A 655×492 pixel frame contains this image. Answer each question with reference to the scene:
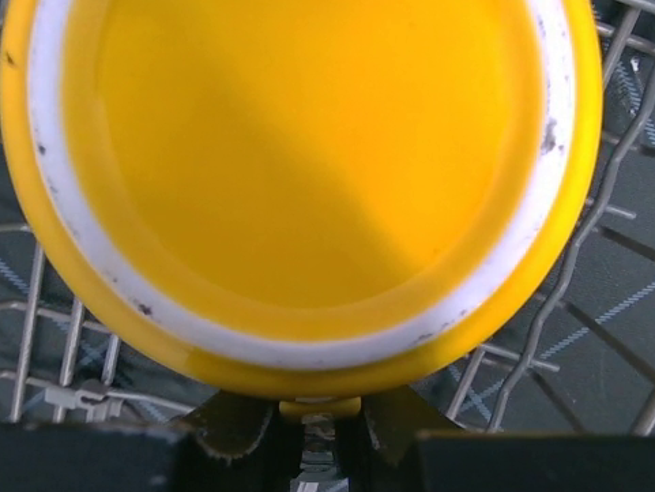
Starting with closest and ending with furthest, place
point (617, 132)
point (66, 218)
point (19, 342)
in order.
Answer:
point (66, 218) < point (617, 132) < point (19, 342)

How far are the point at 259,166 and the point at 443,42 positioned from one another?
36mm

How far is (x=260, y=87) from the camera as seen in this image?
0.275 ft

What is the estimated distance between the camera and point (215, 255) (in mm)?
84

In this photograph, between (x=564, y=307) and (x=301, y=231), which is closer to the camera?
(x=301, y=231)

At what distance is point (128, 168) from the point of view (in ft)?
0.276

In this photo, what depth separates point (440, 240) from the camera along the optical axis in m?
0.085

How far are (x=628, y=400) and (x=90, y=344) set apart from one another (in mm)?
212

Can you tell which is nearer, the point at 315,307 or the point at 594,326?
the point at 315,307

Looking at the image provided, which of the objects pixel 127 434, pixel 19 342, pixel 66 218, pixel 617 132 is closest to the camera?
pixel 127 434

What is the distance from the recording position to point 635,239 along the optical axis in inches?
7.46

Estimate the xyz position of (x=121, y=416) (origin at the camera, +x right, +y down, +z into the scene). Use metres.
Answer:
(-0.078, 0.065, 0.199)

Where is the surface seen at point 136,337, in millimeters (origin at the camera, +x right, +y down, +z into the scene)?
(-29, 14, 81)

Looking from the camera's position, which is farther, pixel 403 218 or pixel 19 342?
pixel 19 342

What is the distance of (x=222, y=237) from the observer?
84mm

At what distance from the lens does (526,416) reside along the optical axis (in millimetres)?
209

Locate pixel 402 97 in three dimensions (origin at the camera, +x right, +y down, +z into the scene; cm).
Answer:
(1.2, -2.4, 8.7)

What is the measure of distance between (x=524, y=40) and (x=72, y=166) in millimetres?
72

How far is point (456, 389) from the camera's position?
0.197 meters

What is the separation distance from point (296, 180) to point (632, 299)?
168 millimetres

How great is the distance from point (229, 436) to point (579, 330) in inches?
6.59

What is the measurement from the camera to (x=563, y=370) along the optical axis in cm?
20.5

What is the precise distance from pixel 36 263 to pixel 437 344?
0.497 feet
